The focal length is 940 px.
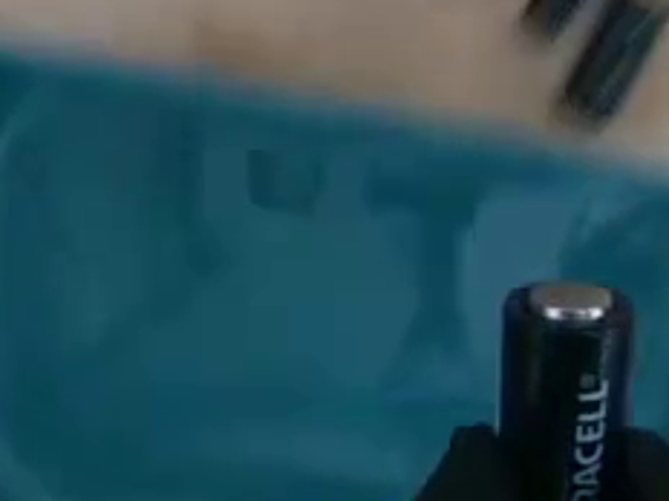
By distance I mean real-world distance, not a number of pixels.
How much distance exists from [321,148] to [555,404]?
141 millimetres

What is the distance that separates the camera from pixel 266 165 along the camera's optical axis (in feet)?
0.736

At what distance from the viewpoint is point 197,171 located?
227 millimetres

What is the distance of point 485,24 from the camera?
0.211 metres

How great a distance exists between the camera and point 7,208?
0.768 feet

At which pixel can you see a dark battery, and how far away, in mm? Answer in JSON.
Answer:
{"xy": [563, 369], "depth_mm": 88}

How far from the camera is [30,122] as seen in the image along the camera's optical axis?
0.748 ft

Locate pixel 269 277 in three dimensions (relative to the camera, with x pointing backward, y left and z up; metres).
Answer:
(-0.232, 0.015, -0.007)

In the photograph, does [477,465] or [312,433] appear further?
[312,433]

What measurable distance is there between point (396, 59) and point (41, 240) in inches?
3.73

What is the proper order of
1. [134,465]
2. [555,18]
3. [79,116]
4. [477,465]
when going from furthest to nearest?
[134,465] > [79,116] > [555,18] > [477,465]

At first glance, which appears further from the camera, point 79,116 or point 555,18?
point 79,116

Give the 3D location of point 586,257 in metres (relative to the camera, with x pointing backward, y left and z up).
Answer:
(-0.222, -0.062, -0.002)

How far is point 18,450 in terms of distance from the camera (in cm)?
25.1

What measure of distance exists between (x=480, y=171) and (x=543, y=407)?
0.444 feet

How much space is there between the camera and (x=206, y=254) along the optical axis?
232 mm

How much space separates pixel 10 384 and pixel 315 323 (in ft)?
0.258

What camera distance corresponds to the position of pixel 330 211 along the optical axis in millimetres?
226
